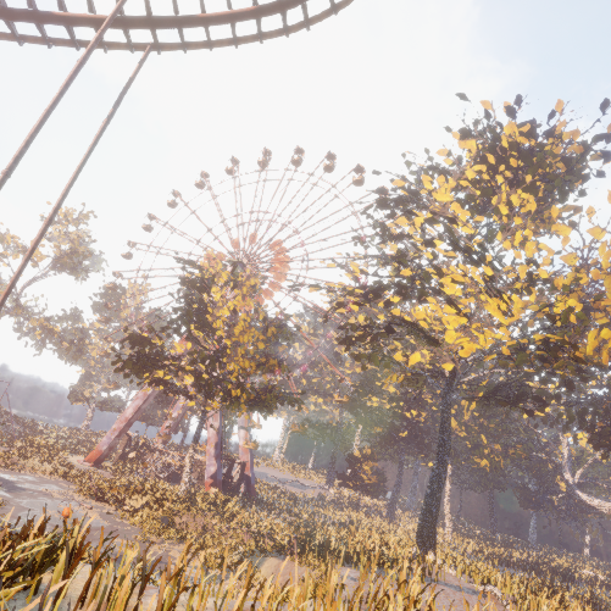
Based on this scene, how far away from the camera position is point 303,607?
9.00 metres

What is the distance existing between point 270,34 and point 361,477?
163ft

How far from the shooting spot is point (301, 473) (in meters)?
79.2

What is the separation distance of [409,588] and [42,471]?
3184cm

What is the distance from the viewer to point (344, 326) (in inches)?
1296

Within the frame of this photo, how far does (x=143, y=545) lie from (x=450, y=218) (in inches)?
876

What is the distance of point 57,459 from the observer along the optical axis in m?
35.3

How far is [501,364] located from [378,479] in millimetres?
33609

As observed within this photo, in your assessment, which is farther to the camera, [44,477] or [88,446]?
[88,446]

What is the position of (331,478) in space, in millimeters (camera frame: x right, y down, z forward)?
(4544, 31108, 70117)

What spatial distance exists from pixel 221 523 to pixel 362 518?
93.4 feet

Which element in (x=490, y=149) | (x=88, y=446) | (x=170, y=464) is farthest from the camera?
(x=88, y=446)

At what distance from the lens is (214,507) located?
24.7 meters

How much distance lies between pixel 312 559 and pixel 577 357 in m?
16.9

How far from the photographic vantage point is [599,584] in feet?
134

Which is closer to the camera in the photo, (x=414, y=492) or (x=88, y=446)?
(x=88, y=446)

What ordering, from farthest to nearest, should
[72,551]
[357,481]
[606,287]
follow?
[357,481], [606,287], [72,551]

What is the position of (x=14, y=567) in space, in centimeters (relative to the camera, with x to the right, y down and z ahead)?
(-524, 472, 690)

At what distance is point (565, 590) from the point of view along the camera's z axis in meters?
28.6

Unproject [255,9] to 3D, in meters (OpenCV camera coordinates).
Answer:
(-1.68, -9.92, 13.06)

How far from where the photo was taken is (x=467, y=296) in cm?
3024

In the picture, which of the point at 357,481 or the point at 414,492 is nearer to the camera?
the point at 357,481

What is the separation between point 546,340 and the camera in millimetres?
22193
